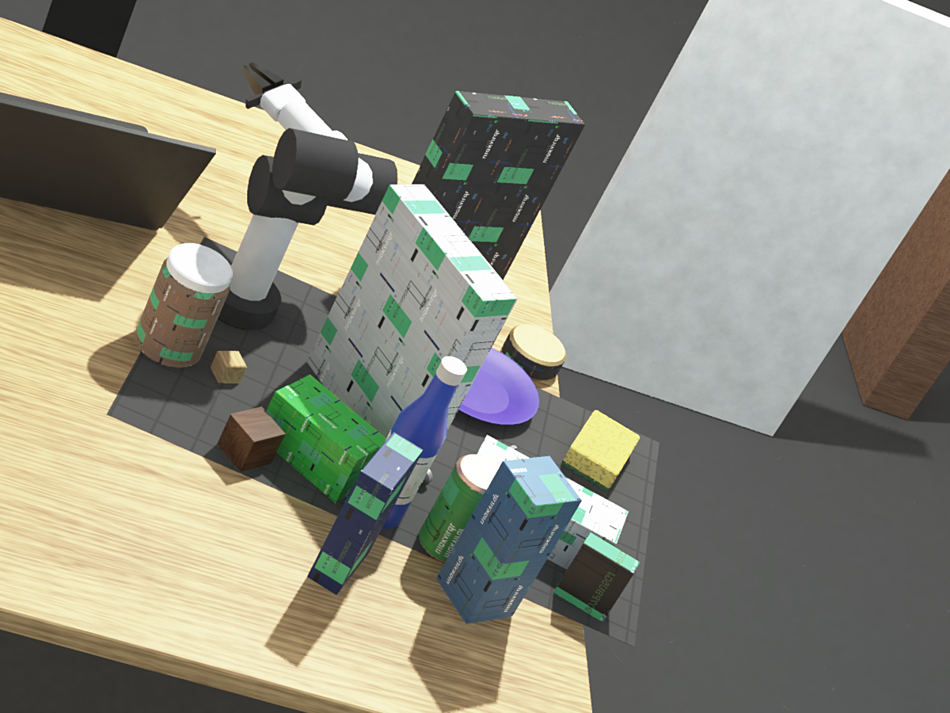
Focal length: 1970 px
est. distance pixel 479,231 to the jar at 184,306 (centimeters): 54
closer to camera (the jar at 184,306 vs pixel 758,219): jar at 184,306
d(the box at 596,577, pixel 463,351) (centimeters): 31
